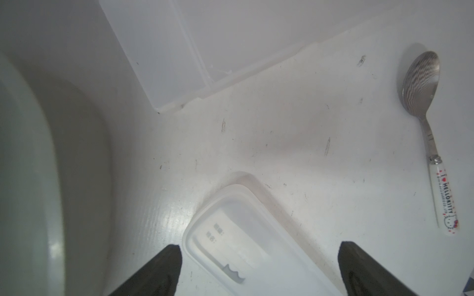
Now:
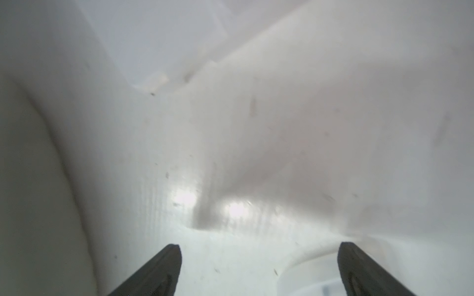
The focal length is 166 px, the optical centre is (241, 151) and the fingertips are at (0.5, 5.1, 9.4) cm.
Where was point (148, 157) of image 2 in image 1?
[148, 153]
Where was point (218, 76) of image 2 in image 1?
[202, 106]
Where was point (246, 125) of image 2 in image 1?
[218, 136]
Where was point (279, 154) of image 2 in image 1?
[237, 155]
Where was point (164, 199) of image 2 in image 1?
[155, 186]
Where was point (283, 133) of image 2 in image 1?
[240, 142]
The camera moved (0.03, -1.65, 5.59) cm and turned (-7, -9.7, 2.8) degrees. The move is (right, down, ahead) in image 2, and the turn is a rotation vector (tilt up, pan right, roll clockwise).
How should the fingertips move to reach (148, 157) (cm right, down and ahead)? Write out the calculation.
Same point in image 1: (148, 153)
Lens distortion: small
Without the rotation = (148, 153) rotated by (7, 9.7, -2.8) degrees = (181, 137)
Shift in x = 181 − 148 = 33 px
Pixels from centre = 181 − 241 = -60 px
Depth = (focal length × move right − pixels from centre × move ahead) / shift = (166 × 0.03 − (-60) × 5.59) / 33 = (4.98 − (-335.4)) / 33 = 340.38 / 33 = 10.3 cm
Right of the camera = (x − centre x) × depth / focal length = (148 − 241) × 10.3 / 166 = -5.8 cm
Down from the camera = (y − centre y) × depth / focal length = (157 − 151) × 10.3 / 166 = 0.4 cm
Offset = (right, down, depth) − fingertips = (-5.8, 0.4, 10.3) − (0.5, 5.1, 9.4) = (-6.3, -4.7, 0.9) cm
Between the fingers? no
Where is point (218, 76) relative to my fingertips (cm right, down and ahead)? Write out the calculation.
Same point in image 1: (202, 106)
Lens distortion: small
Without the rotation = (202, 106) rotated by (7, 9.7, -2.8) degrees = (227, 86)
Shift in y = 86 − 76 = 10 px
Pixels from centre = 86 − 151 = -65 px
Depth = (focal length × move down − pixels from centre × move ahead) / shift = (166 × (-1.65) − (-65) × 5.59) / 10 = (-273.9 − (-363.35)) / 10 = 89.45 / 10 = 8.9 cm
Right of the camera ≈ -1.3 cm
Down from the camera ≈ -3.8 cm
Offset = (right, down, depth) − fingertips = (-1.3, -3.8, 8.9) − (0.5, 5.1, 9.4) = (-1.8, -8.9, -0.5) cm
Between the fingers? no
